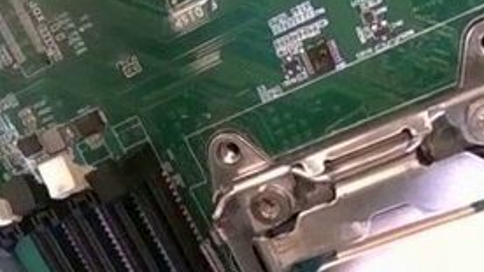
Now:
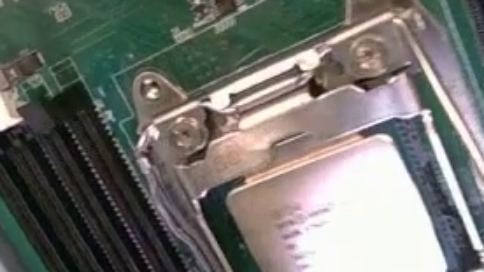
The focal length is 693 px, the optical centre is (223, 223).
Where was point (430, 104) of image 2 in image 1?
out of view
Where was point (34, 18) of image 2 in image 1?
[98, 73]
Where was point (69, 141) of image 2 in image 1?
[131, 207]
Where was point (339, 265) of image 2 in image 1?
out of view
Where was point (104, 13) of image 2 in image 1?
[179, 68]
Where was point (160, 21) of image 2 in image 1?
[244, 79]
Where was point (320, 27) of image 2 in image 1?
[429, 88]
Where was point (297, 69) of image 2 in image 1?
[406, 133]
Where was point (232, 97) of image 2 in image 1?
[327, 163]
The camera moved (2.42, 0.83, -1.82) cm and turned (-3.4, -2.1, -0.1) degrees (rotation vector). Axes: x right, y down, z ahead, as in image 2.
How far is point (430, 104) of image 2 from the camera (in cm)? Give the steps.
Same point in image 1: out of view, so can't triangulate
Depth ≈ 14.8 cm
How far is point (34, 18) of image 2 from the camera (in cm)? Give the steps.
Same point in image 1: (98, 73)
Lens distortion: small
With the camera's turn undone = (98, 73) rotated by (3.4, 2.1, 0.1) degrees = (123, 30)
Shift in x = 123 − 34 = 89 px
Pixels from centre = 123 − 223 = -100 px
Depth = (focal length × move right − pixels from centre × move ahead) ÷ shift = (693 × 2.42 − (-100) × (-1.82)) ÷ 89 = (1677.06 − 182) ÷ 89 = 1495.06 ÷ 89 = 16.8 cm
